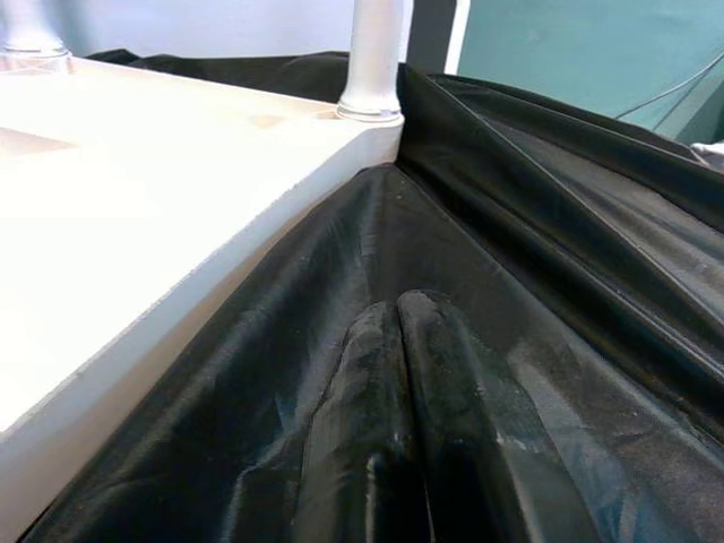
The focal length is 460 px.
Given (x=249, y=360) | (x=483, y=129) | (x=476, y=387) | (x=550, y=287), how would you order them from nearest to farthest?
(x=476, y=387) < (x=249, y=360) < (x=550, y=287) < (x=483, y=129)

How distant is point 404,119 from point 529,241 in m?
0.161

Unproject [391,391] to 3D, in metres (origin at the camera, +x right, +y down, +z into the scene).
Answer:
(0.004, 0.018, 0.065)

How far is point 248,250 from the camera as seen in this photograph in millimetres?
202

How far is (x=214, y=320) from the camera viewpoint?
0.156 meters

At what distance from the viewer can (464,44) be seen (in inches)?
32.36

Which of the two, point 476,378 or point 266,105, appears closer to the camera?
point 476,378

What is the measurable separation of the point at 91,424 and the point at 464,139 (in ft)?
0.803

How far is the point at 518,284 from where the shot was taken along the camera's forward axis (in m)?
0.188

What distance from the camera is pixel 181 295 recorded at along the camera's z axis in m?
0.165

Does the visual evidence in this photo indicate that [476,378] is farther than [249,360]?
No

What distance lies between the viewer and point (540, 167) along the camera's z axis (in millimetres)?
247

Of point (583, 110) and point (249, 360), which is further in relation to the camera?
point (583, 110)

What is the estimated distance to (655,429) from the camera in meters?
0.139

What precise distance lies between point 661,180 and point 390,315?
25.8cm

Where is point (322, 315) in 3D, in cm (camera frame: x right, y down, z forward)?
(-1.5, 1.9, 17.6)

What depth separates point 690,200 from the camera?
0.260 metres

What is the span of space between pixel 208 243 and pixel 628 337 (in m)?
0.166

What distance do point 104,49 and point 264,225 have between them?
0.492 m

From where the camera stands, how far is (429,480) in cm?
6.1

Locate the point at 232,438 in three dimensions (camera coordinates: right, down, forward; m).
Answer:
(-0.036, 0.047, 0.126)

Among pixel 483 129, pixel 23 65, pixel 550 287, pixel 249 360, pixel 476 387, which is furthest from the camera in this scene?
pixel 23 65

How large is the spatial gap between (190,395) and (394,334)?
0.247 feet
